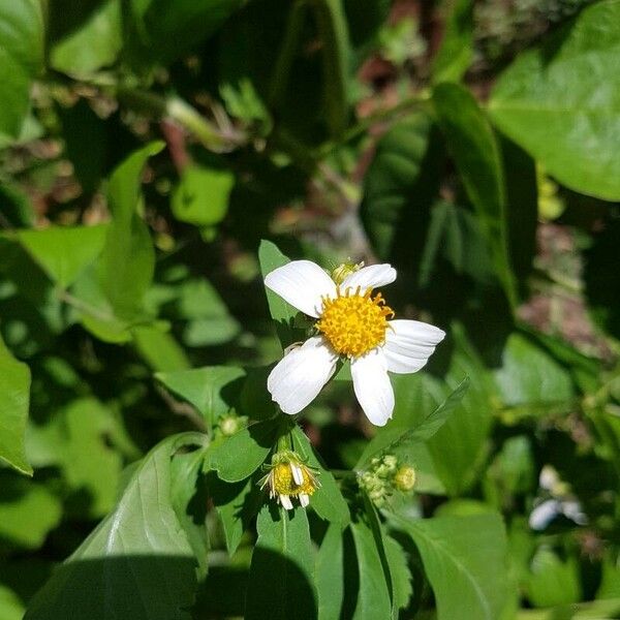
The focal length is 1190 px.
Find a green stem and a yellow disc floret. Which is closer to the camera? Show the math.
Green stem: at (373, 121), depth ≈ 23.7 cm
Yellow disc floret: at (354, 321), depth ≈ 16.3 cm
Depths: 16.3 < 23.7
Closer to the camera: yellow disc floret
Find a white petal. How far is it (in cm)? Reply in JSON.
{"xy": [302, 375], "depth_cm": 15.9}
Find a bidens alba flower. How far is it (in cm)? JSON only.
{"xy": [347, 337], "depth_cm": 16.4}
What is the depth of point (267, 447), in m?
0.161
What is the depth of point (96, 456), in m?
0.234
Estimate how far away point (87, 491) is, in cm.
23.3
